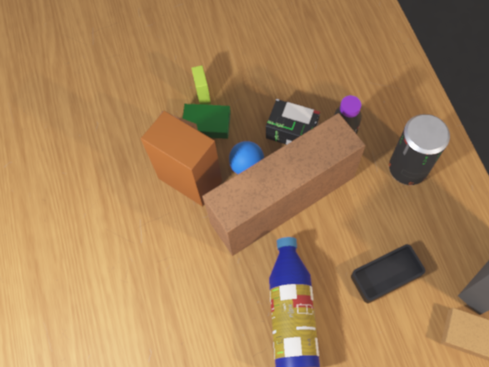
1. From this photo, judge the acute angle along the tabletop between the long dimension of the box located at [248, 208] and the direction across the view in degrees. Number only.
33
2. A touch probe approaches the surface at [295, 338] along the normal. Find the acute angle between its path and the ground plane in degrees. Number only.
87
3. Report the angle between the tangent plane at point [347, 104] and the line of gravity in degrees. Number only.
89
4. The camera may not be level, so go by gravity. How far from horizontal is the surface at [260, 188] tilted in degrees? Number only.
0
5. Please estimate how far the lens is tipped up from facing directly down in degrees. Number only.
24
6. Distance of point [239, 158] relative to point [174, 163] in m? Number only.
0.122
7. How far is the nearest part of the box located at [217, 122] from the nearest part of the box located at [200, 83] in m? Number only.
0.010
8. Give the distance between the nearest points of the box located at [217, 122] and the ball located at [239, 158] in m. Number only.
0.033
